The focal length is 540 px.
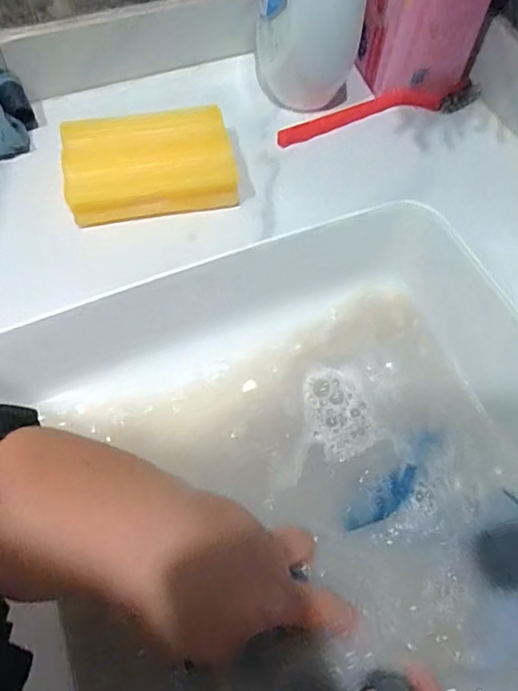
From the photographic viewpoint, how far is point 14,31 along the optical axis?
36.5 centimetres

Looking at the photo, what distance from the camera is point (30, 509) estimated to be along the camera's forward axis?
0.209 metres

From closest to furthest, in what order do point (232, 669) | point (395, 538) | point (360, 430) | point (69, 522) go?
point (69, 522) < point (232, 669) < point (395, 538) < point (360, 430)

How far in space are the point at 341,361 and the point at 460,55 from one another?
24.2 cm

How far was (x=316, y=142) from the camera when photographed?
0.395 meters

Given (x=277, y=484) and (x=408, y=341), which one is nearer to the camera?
(x=277, y=484)

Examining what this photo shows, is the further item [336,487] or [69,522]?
[336,487]

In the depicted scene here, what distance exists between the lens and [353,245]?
379 millimetres

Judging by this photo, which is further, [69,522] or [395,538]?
[395,538]

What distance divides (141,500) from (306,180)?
0.249 meters

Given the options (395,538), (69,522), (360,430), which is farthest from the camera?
(360,430)

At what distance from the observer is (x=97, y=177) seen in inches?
13.29

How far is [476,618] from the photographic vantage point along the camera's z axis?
305 mm

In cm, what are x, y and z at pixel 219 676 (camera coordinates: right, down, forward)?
(-2.1, 17.5, 28.8)

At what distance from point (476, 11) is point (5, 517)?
42.2 cm

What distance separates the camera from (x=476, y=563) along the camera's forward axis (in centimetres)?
31.8

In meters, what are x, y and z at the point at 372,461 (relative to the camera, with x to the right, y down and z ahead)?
(0.073, 0.076, 0.353)

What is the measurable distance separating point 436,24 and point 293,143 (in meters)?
0.123

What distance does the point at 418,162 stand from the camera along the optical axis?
0.397 metres

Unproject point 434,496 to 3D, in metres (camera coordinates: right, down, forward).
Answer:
(0.110, 0.094, 0.340)

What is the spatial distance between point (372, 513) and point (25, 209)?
0.297 meters

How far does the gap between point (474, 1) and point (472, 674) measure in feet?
1.379

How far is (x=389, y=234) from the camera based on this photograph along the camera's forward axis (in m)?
0.376
